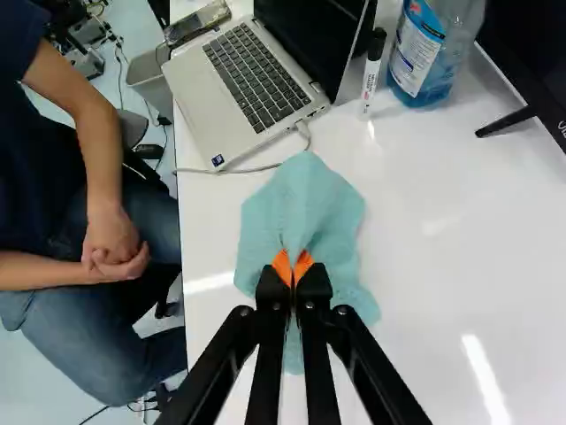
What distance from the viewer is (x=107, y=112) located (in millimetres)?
473

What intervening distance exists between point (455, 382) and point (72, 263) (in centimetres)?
69.0

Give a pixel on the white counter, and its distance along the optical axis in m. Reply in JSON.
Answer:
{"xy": [442, 266], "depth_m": 0.243}

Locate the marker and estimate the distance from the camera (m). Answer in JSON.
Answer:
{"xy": [373, 71], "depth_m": 0.250}

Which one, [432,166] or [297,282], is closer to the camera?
[297,282]

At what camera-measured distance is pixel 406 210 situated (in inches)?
10.61

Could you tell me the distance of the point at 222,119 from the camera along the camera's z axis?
35.5cm

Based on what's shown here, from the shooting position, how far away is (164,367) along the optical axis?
55.9cm

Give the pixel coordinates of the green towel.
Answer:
(305, 199)

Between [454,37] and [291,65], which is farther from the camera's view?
[291,65]

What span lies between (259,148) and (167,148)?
4.702 ft

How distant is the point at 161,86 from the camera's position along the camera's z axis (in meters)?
1.165

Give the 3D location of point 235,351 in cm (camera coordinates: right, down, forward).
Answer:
(-2.9, 6.8, 11.0)

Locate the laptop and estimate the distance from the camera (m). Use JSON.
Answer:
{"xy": [252, 84], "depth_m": 0.366}

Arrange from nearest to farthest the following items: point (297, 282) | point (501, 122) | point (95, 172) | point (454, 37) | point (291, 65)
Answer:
point (297, 282) < point (454, 37) < point (501, 122) < point (291, 65) < point (95, 172)

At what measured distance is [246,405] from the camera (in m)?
0.228

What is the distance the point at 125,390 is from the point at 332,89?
0.753m

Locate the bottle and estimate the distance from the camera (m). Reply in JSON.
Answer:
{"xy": [420, 57], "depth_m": 0.253}

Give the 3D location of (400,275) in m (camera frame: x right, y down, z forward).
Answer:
(0.128, 0.064, 0.248)

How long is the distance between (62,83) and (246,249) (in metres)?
0.568

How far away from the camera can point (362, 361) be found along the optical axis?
0.096 metres

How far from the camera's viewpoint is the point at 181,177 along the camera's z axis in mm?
345
